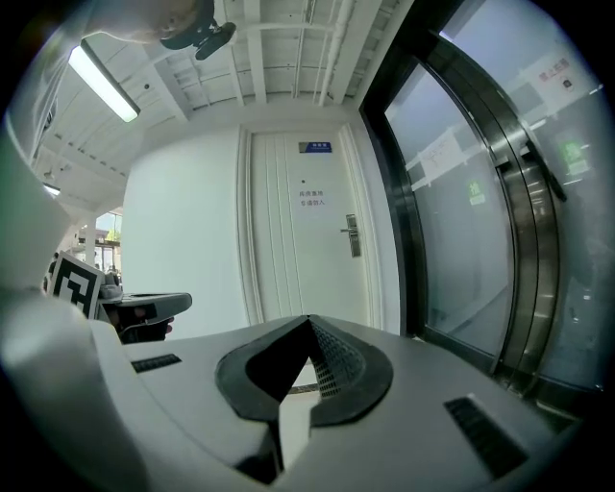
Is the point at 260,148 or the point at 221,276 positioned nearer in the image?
the point at 221,276

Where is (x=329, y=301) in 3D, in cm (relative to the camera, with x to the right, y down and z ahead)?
(14.6, 42.4, 103.9)

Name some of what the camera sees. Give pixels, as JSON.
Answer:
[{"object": "ceiling tube", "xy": [105, 83]}]

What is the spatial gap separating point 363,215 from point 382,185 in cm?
36.6

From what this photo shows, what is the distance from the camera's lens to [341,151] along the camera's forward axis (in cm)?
116.8

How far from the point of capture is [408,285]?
100.4cm

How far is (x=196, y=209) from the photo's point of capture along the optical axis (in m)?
0.958

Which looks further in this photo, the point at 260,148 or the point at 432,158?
the point at 260,148

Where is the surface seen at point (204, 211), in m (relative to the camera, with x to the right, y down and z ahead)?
(-0.806, -0.249, 0.963)

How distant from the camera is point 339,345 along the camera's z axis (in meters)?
0.073

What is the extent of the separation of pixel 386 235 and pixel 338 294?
0.604 meters

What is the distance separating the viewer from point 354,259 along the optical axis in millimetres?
1085

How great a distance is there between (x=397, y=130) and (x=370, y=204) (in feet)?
2.427

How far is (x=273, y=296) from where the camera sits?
3.297 feet

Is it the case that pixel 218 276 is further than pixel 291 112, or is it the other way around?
pixel 291 112

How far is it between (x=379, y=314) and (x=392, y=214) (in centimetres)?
81.8

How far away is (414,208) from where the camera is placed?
977 mm

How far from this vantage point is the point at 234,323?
91.0cm
